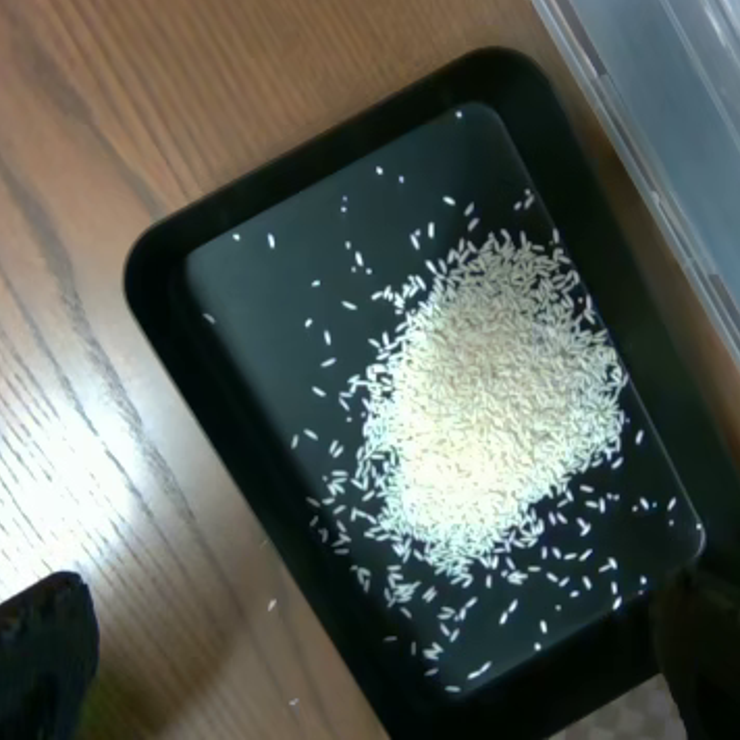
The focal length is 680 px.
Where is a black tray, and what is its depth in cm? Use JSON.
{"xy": [470, 138], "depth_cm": 29.9}
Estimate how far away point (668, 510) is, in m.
0.327
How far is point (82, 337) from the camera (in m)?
0.295
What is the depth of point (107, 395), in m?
0.299
